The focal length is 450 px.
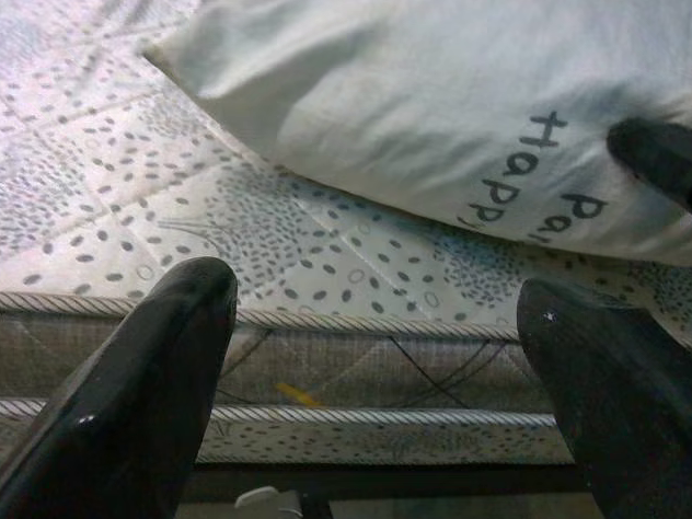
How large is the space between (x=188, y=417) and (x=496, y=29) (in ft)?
0.777

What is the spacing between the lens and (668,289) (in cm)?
31.6

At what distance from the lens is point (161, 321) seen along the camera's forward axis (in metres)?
0.071

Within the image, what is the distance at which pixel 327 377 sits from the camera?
0.267 meters

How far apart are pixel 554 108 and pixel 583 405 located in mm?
185

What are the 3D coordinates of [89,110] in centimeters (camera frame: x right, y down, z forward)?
(-19.5, -11.4, 34.3)

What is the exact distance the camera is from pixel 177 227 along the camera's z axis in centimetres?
28.3

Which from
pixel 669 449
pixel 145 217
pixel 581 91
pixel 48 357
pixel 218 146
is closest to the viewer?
pixel 669 449

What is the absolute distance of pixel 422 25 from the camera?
23.5 centimetres

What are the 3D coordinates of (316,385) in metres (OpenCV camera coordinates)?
(-0.017, 0.077, 0.271)

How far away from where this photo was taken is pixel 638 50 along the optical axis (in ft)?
0.718

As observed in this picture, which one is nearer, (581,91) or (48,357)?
(581,91)

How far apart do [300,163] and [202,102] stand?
0.220 ft

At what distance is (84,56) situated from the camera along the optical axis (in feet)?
1.274

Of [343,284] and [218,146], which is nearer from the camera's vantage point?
[343,284]

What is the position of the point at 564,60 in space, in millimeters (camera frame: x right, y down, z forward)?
(109, -99, 221)

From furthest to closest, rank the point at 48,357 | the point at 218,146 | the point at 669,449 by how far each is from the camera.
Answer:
the point at 218,146 > the point at 48,357 > the point at 669,449

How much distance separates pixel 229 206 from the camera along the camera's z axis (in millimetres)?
300

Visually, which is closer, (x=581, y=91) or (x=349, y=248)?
(x=581, y=91)

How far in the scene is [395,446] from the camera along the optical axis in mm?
359

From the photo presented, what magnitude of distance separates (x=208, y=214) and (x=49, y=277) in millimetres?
95

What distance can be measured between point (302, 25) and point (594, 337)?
24.1 cm

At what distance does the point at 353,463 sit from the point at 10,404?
26.7 centimetres
